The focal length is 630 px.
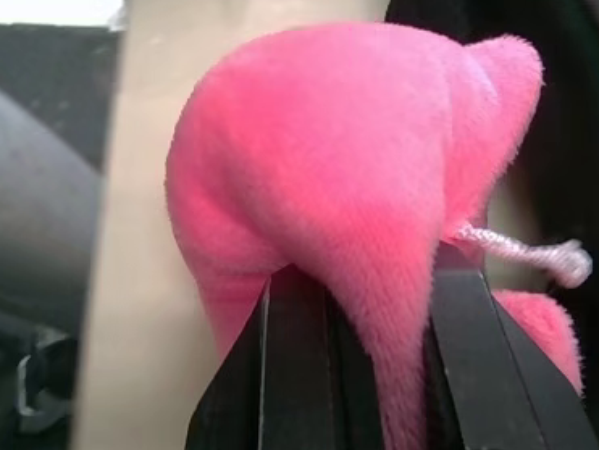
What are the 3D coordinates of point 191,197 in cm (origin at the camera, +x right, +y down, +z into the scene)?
(-1.5, -0.4, 9.0)

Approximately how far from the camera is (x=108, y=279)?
13.1 centimetres

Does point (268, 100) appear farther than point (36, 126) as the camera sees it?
No

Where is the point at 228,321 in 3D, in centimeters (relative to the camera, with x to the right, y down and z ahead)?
(-1.1, 1.5, 10.1)

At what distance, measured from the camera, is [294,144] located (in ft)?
0.255

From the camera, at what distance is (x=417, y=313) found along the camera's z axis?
0.223 feet

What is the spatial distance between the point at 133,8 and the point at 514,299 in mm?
128

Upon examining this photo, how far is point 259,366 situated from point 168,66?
111mm

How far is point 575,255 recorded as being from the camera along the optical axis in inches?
4.73

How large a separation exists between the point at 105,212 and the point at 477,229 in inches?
3.12

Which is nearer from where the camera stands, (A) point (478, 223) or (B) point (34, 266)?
(A) point (478, 223)

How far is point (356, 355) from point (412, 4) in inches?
4.89

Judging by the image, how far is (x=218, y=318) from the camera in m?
0.103

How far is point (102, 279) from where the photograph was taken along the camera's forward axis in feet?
0.429

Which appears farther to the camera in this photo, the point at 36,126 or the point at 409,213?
the point at 36,126

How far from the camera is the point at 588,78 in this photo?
12.7 cm

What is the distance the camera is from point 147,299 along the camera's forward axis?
0.429ft

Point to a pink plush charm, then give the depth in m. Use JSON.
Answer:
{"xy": [339, 171], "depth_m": 0.074}
